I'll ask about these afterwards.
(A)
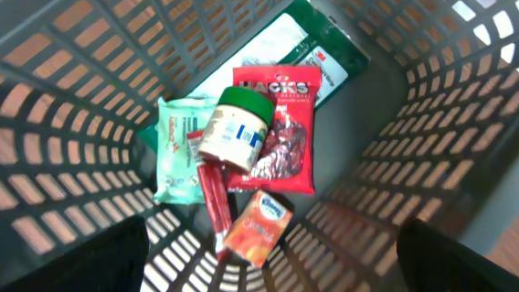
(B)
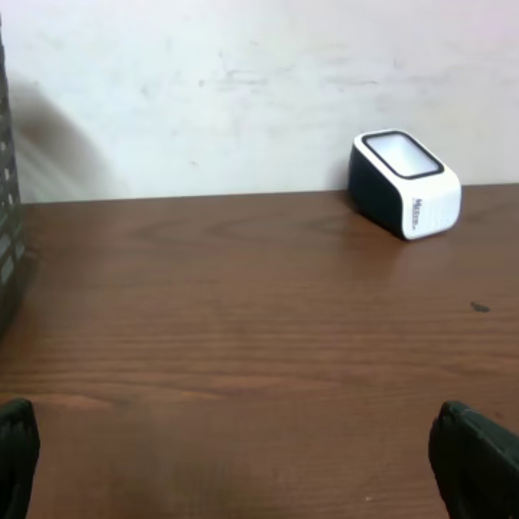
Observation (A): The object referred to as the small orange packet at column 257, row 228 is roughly 0.077 m long.
